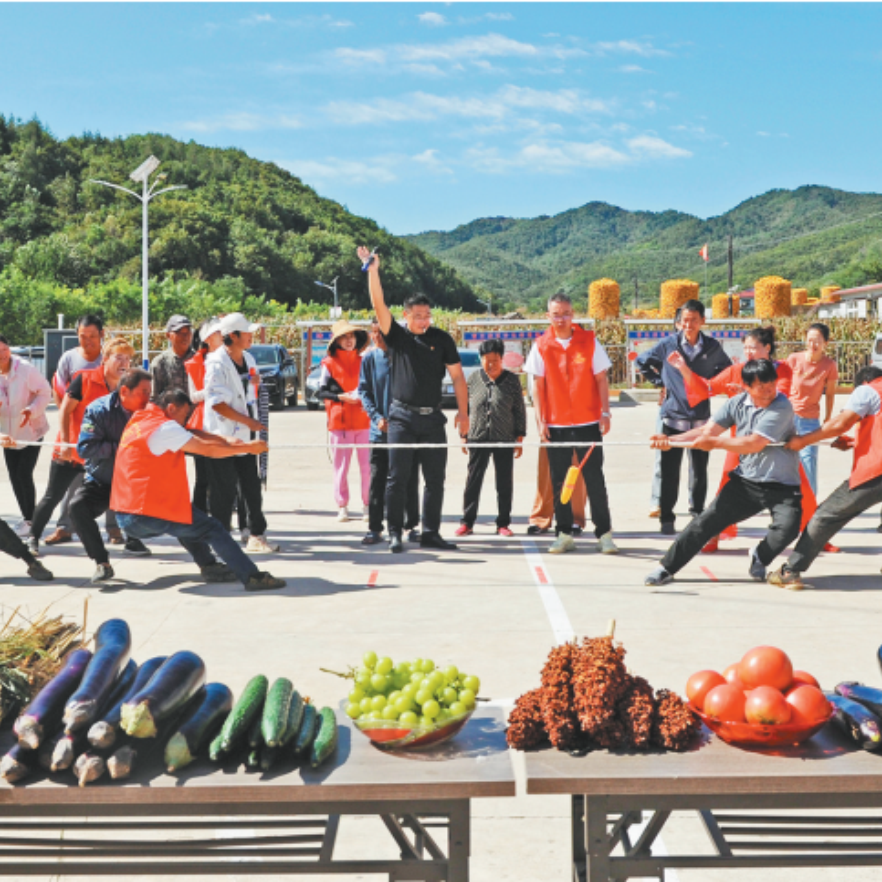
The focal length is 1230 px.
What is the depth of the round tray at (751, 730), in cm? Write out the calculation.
Edges: (690, 707), (829, 721)
True size: about 37.5 cm
Size in pixels = sqrt((829 - 690)^2 + (721 - 707)^2) = 140 px
Distance = focal length * true size / size in pixels = 1230 * 37.5 / 140 = 329.5 cm
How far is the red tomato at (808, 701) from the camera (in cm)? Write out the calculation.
Edges: (788, 703), (830, 703)
True size: about 11.3 cm
Size in pixels = 830 - 788 = 42 px
Distance = focal length * true size / size in pixels = 1230 * 11.3 / 42 = 330.9 cm
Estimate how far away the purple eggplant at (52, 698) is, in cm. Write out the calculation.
Edges: (91, 653), (19, 743)
True size: about 30.0 cm
Size in pixels = sqrt((91 - 19)^2 + (743 - 653)^2) = 115 px
Distance = focal length * true size / size in pixels = 1230 * 30.0 / 115 = 320.9 cm
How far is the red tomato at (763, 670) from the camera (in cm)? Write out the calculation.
Edges: (734, 667), (792, 667)
True size: about 16.1 cm
Size in pixels = 792 - 734 = 58 px
Distance = focal length * true size / size in pixels = 1230 * 16.1 / 58 = 341.4 cm
